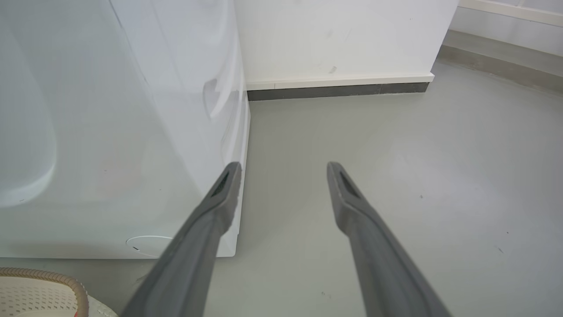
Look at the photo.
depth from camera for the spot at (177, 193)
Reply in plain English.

25.2 cm or so.

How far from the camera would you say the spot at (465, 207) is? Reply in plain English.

49.2 cm, roughly.

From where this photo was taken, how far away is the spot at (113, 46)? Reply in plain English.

The depth is 13.2 cm.

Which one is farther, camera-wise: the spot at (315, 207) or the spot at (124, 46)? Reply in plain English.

The spot at (315, 207) is the farther one.

